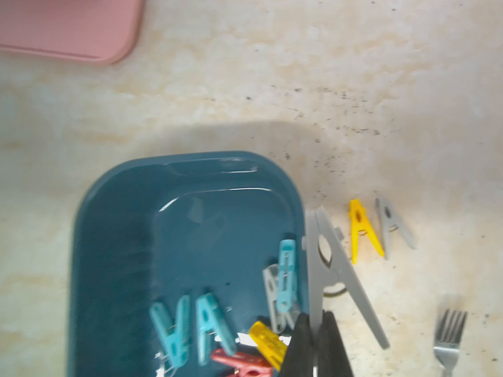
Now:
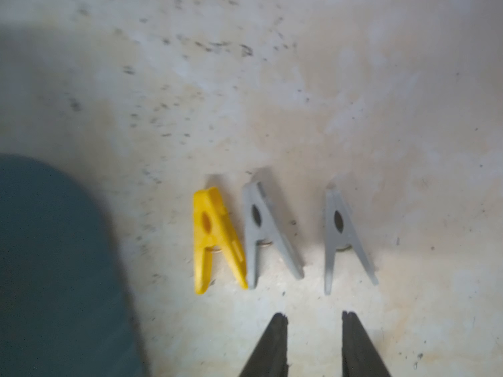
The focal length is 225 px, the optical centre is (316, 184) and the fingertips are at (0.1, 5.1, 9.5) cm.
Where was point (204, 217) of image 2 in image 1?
[357, 213]
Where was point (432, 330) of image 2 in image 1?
[492, 295]
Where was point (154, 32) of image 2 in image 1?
[332, 124]
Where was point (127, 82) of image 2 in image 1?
[315, 146]
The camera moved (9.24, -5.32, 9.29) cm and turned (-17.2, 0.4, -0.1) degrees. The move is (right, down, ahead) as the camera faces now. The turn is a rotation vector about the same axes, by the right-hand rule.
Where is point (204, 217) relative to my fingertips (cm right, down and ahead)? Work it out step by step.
In image 1: (357, 213)
Lens distortion: small
Corrected for the turn = (357, 213) rotated by (17.2, -0.4, 0.1) degrees = (356, 145)
Disparity in x = 356 − 204 = 152 px
Pixels from centre = 356 − 316 = 40 px
Depth = (focal length × move right − pixels from centre × move ahead) ÷ disparity = (225 × 9.24 − 40 × 9.29) ÷ 152 = (2079 − 371.6) ÷ 152 = 1707.4 ÷ 152 = 11.2 cm
Right of the camera = (x − centre x) × depth ÷ focal length = (204 − 316) × 11.2 ÷ 225 = -5.6 cm
Down from the camera = (y − centre y) × depth ÷ focal length = (217 − 184) × 11.2 ÷ 225 = 1.6 cm
Offset = (right, down, depth) − fingertips = (-5.6, 1.6, 11.2) − (0.1, 5.1, 9.5) = (-5.7, -3.5, 1.7) cm
Between the fingers? no
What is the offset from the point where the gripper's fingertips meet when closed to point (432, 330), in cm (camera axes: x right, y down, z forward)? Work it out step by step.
In image 1: (492, 295)
Lens distortion: small
Corrected for the turn = (492, 295) rotated by (17.2, -0.4, 0.1) degrees = (473, 220)
Disparity in y = 220 − 330 = -110 px
Pixels from centre = 220 − 184 = 36 px
Depth = (focal length × move down − pixels from centre × move ahead) ÷ disparity = (225 × (-5.32) − 36 × 9.29) ÷ (-110) = (-1197 − 334.44) ÷ (-110) = -1531.44 ÷ (-110) = 13.9 cm
Right of the camera ≈ 7.2 cm
Down from the camera ≈ 8.4 cm
Offset = (right, down, depth) − fingertips = (7.2, 8.4, 13.9) − (0.1, 5.1, 9.5) = (7.1, 3.3, 4.4) cm
Between the fingers? no
